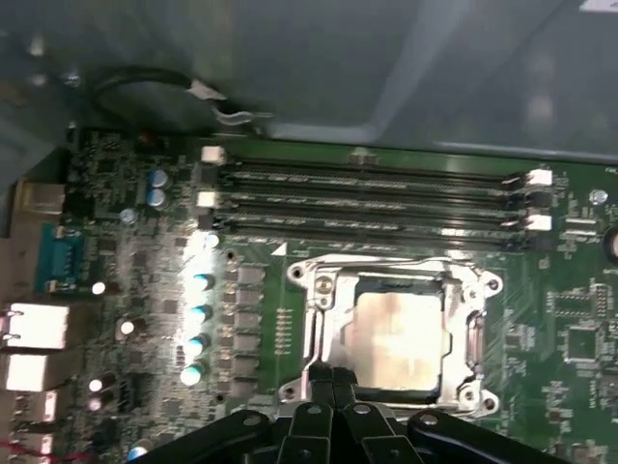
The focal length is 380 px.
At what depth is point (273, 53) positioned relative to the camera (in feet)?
0.391

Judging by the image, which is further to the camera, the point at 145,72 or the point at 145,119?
the point at 145,119

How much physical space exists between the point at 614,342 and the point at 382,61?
179mm

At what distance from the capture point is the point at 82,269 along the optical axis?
0.181 m

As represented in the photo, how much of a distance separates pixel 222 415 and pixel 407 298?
0.337ft

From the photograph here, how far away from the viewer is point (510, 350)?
0.184 meters

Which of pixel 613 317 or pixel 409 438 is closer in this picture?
pixel 409 438

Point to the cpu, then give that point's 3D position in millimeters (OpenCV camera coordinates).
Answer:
(401, 340), at (42, 48, 175)

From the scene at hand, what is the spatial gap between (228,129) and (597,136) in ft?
0.539

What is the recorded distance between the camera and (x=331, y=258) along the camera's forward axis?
184 millimetres

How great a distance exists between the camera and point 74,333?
0.525 feet

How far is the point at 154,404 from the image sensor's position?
0.178 meters

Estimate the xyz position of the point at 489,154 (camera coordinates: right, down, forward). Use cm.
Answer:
(9.0, -4.1, 18.9)

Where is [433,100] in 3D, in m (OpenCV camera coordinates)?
(0.046, -0.050, 0.140)

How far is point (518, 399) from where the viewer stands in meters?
0.182

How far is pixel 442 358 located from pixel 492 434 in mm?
75

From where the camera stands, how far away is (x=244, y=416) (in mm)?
107
